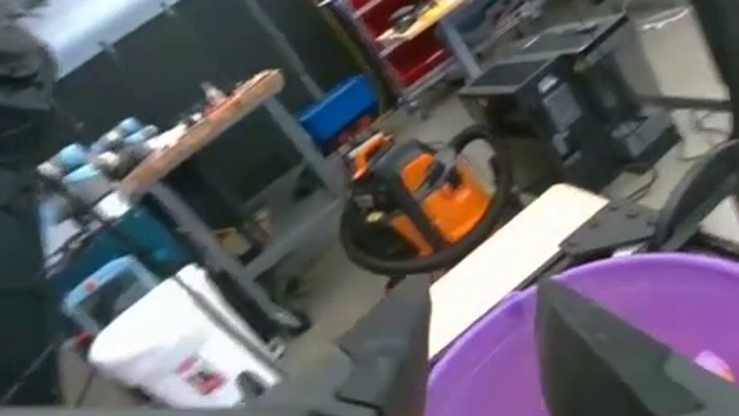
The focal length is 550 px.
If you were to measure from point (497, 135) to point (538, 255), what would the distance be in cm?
171.9

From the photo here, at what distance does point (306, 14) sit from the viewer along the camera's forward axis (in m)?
3.932

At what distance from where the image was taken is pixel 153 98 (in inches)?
157.92

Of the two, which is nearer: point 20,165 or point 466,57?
point 20,165

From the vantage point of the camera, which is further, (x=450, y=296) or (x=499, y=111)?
(x=499, y=111)

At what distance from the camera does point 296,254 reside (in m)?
3.327

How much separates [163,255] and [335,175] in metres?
0.784

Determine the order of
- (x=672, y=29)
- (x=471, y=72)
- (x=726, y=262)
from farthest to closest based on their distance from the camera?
1. (x=471, y=72)
2. (x=672, y=29)
3. (x=726, y=262)

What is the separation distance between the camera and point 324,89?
403.9 cm

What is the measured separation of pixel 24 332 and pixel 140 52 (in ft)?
13.289

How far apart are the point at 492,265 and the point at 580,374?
15.51 inches

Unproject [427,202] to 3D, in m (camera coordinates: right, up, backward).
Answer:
(0.198, 0.020, -1.826)

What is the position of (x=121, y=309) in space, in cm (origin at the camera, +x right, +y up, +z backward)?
(-96.5, -40.0, -227.1)

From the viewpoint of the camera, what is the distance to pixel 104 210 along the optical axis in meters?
2.262

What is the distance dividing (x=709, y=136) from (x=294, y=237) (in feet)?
5.612

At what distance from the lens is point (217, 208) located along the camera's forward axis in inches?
108.08

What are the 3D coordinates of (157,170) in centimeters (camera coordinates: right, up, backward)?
(-83.4, 15.1, -227.6)

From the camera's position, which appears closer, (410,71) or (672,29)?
(672,29)

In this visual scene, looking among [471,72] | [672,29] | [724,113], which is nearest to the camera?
[724,113]

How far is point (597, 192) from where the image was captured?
1.909 m

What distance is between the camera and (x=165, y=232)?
7.651ft

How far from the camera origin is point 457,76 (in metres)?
3.694

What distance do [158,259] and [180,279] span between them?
0.998 feet
